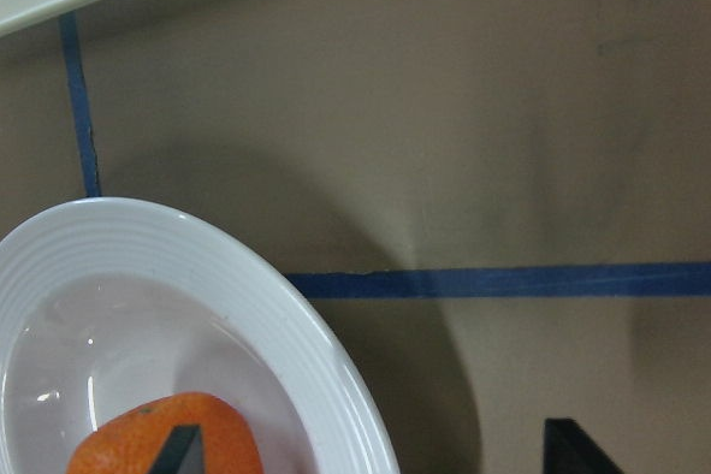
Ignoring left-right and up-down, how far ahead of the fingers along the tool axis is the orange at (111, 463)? about 1.9 cm
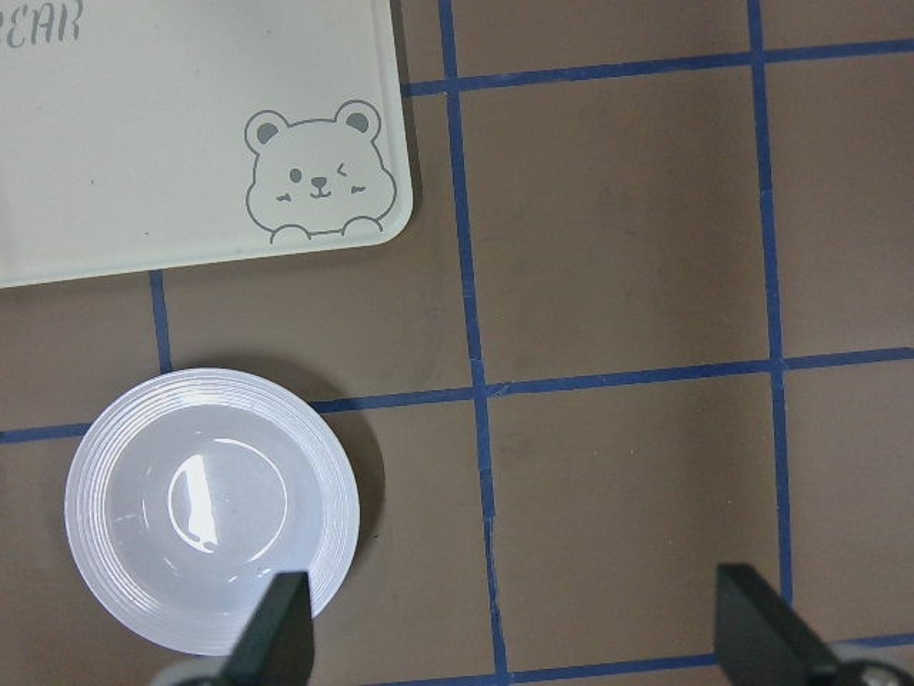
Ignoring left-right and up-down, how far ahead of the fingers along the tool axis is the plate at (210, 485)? about 35.9 cm
